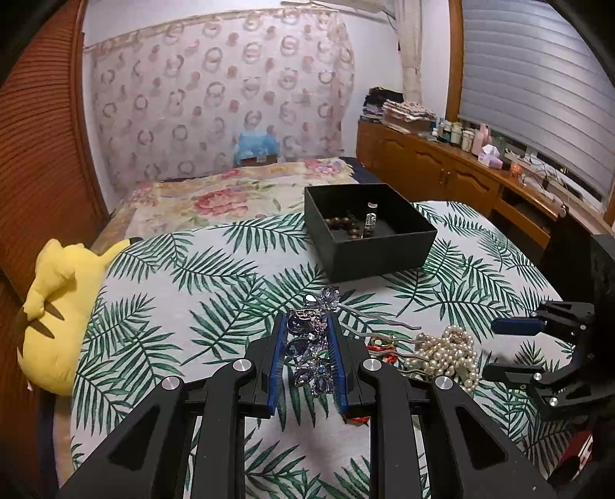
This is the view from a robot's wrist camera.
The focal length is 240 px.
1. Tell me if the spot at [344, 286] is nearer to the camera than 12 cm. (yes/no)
No
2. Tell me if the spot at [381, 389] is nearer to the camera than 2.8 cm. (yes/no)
No
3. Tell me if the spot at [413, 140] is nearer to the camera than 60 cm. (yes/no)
No
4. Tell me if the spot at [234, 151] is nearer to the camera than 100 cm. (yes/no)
No
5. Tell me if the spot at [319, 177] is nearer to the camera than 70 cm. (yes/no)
No
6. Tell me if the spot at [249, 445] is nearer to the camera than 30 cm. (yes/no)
Yes
